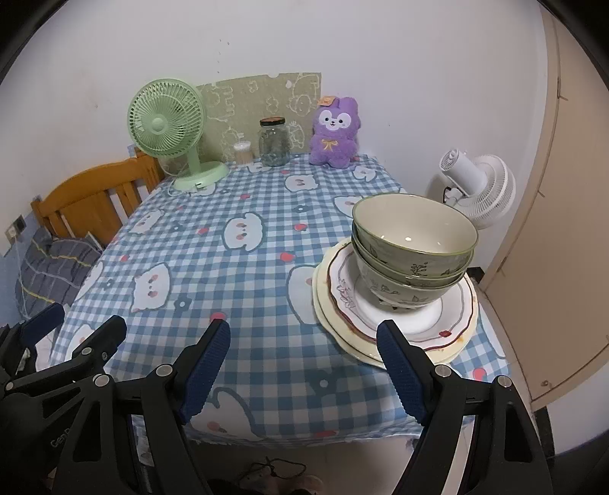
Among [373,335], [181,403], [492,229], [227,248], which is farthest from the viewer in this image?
[492,229]

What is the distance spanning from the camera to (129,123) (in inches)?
15.54

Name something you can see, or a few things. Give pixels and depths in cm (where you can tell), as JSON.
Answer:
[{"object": "glass jar", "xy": [273, 142]}, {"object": "green fan", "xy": [168, 126], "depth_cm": 41.1}, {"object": "purple plush", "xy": [335, 131], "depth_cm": 57.1}, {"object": "small container", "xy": [243, 151], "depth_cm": 62.3}, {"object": "white fan", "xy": [476, 187], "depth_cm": 58.1}, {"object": "table", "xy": [236, 274], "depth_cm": 33.8}]

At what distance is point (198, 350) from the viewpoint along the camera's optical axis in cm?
8.5

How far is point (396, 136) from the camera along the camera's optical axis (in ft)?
2.23

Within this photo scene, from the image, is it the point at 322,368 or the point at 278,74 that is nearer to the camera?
the point at 322,368

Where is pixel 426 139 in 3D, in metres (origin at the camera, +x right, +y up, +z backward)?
(0.446, 0.441, -0.679)

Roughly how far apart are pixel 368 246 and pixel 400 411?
0.17m

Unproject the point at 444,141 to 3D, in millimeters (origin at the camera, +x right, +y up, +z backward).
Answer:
(531, 449, -678)

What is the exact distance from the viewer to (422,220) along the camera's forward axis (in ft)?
0.81

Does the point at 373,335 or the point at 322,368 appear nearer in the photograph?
the point at 373,335

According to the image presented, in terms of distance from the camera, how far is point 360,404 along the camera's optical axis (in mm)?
201

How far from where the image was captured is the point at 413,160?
0.74 m

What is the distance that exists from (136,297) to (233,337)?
0.20m

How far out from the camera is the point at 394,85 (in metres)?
0.55

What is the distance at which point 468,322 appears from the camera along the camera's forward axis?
0.20 meters

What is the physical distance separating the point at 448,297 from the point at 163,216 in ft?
1.93

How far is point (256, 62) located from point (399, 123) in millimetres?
503
